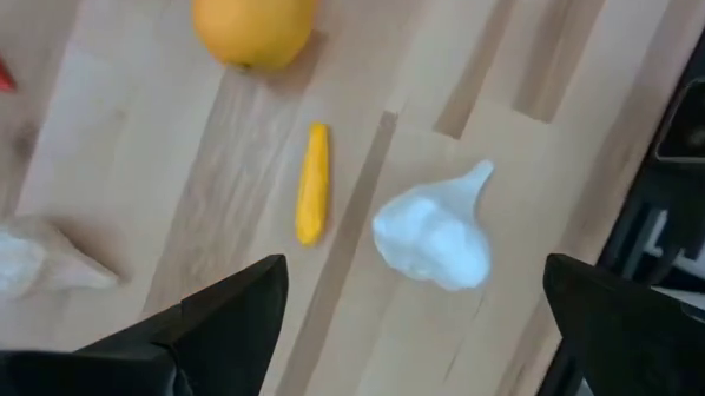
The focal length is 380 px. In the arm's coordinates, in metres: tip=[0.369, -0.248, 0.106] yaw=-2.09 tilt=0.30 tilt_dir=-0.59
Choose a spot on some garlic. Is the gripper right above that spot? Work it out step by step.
Garlic: pixel (435, 235)
Going straight down, the gripper lands at: (401, 244)
Gap right in the image ~ 0.014 m
Gap up in the image ~ 0.004 m
Image right, in the arm's axes = (cos(yaw), sin(yaw)) = (cos(-2.09), sin(-2.09)) = (-0.496, -0.868)
Image up, in the arm's axes = (-sin(yaw), cos(yaw)) = (0.868, -0.496)
Move = gap right * image right + gap up * image up = 0.014 * (-0.496, -0.868) + 0.004 * (0.868, -0.496) = (-0.003, -0.014) m
Target = tip + move = (0.369, -0.248) + (-0.003, -0.014) = (0.366, -0.262) m
Length of the move = sqrt((-0.003)**2 + (-0.014)**2) = 0.014 m
Lined up (within 0.02 m)? 0.014 < 0.02, so yes
